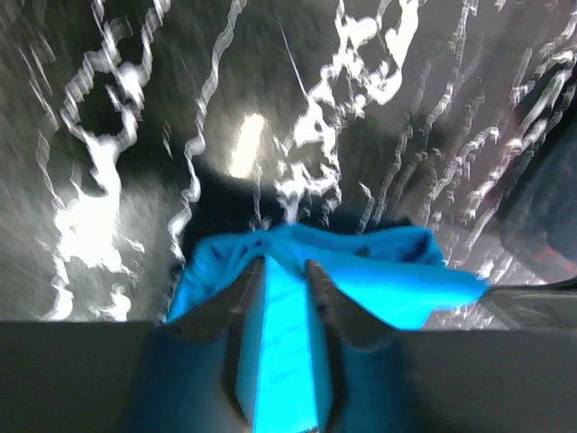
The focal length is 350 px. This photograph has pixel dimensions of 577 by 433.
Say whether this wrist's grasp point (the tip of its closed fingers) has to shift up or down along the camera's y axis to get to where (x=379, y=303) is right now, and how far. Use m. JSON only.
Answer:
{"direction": "down", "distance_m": 0.041}

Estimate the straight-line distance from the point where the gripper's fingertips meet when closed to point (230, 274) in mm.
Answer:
41

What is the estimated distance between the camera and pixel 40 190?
5.22 inches

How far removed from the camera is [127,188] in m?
0.150

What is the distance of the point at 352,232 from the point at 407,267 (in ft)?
0.173

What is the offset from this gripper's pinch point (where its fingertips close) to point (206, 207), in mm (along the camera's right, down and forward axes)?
(-40, -26, 26)

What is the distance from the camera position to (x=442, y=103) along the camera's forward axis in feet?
0.755

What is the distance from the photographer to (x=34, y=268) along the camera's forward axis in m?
0.146

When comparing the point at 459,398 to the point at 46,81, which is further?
the point at 46,81

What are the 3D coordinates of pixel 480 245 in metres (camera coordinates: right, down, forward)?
(0.213, 0.029, 0.389)

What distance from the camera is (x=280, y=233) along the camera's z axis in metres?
0.205

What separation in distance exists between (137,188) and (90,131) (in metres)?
0.030

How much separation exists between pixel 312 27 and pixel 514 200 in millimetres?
321

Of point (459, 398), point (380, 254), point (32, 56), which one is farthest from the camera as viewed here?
point (380, 254)

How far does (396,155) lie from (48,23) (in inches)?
7.56

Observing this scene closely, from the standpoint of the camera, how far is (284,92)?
0.544 ft

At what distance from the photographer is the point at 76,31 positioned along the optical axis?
11.5 centimetres

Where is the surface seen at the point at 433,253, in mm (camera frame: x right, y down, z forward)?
(116, 28, 283)

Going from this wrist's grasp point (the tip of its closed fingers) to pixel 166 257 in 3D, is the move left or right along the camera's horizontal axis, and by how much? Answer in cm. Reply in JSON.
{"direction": "left", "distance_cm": 6.1}

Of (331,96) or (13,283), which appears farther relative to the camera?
(331,96)

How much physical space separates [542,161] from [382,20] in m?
0.287

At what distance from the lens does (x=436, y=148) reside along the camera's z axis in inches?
9.95

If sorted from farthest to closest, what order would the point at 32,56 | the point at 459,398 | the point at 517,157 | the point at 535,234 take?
the point at 535,234, the point at 517,157, the point at 32,56, the point at 459,398

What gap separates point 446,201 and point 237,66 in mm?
222

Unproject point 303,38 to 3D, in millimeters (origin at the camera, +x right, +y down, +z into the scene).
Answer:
(6, -82, 157)

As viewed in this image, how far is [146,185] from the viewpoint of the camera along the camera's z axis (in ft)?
0.503
